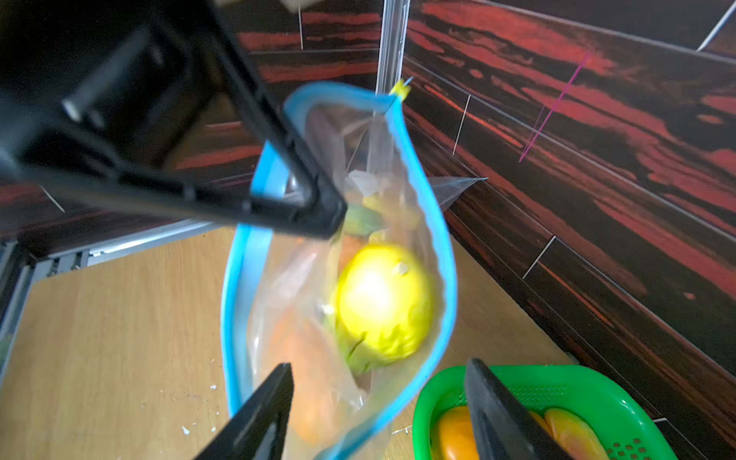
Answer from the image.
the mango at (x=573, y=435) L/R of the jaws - Right
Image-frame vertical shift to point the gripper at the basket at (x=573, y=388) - Down
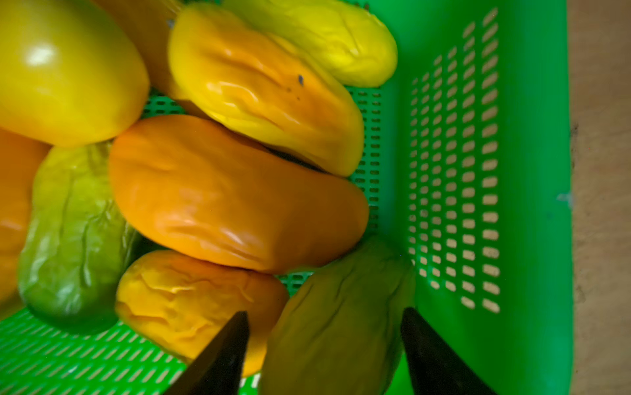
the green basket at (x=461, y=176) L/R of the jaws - Right
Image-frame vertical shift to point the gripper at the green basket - Up
